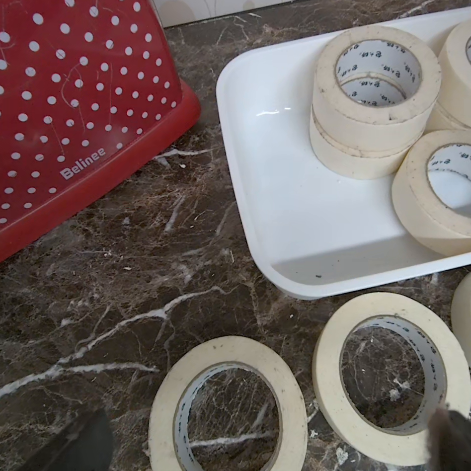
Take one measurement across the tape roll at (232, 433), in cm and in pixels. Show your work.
Real size ≈ 11.3 cm
Opposite edges: (149, 433), (306, 433)
Apparent size = 306 - 149 = 157 px
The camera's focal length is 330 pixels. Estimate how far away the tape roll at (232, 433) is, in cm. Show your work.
Depth = focal length * real size / apparent size = 330 * 11.3 / 157 = 23.8 cm
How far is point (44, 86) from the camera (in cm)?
25.0
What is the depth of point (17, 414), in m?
0.282
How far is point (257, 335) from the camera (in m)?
0.302
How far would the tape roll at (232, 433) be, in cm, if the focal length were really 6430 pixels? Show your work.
Depth = focal length * real size / apparent size = 6430 * 11.3 / 157 = 462.8 cm
